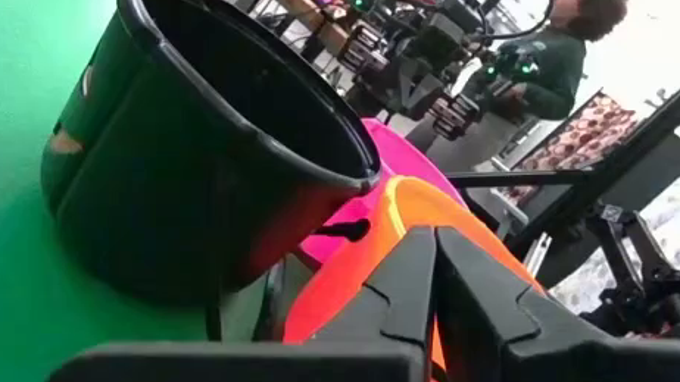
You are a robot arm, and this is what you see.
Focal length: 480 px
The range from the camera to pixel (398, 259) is 9cm.
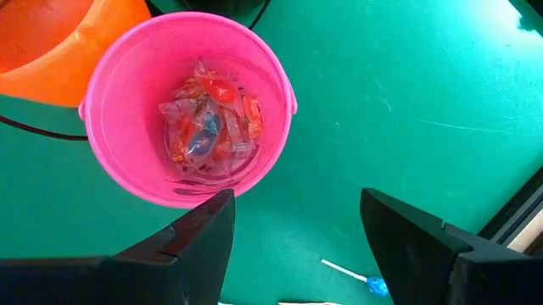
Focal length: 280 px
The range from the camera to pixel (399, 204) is 9cm.
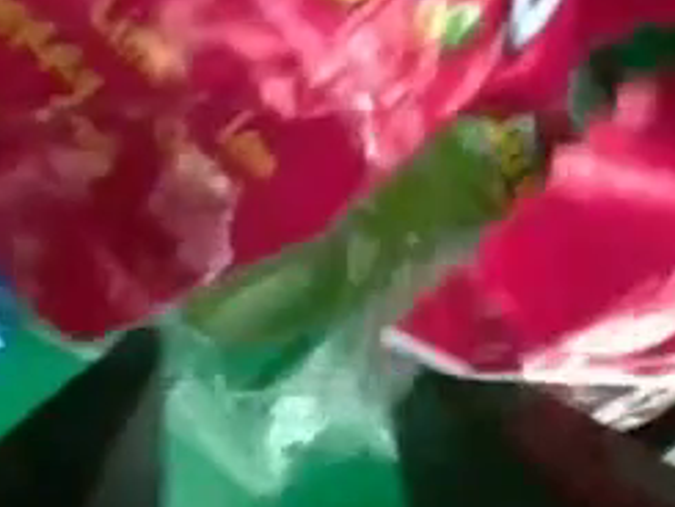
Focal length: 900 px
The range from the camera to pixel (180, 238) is 7cm.
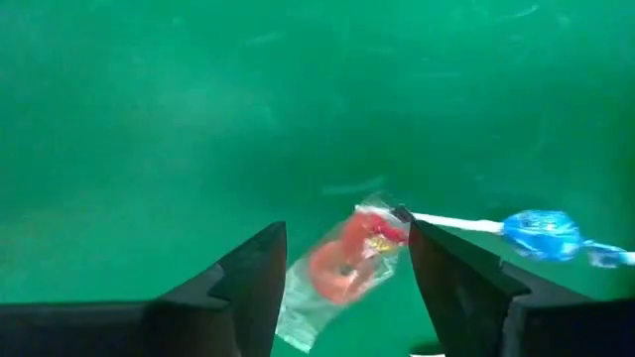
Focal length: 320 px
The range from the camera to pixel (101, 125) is 13cm.
